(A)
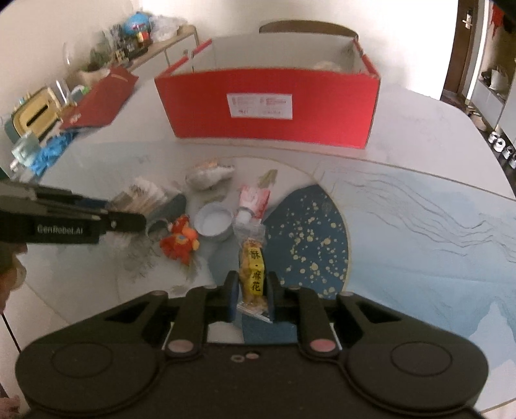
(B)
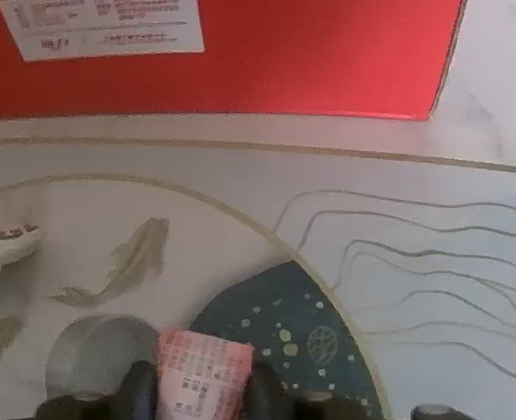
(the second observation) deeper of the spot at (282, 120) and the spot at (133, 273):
The spot at (282, 120).
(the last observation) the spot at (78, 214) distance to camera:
8.3 inches.
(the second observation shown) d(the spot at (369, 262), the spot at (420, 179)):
1.8 inches.
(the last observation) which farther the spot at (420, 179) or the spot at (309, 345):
The spot at (420, 179).
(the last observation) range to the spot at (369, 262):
7.6 inches.
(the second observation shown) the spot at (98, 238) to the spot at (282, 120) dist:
3.7 inches.
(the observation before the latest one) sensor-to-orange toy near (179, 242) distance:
8.5 inches.
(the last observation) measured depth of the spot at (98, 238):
8.0 inches.
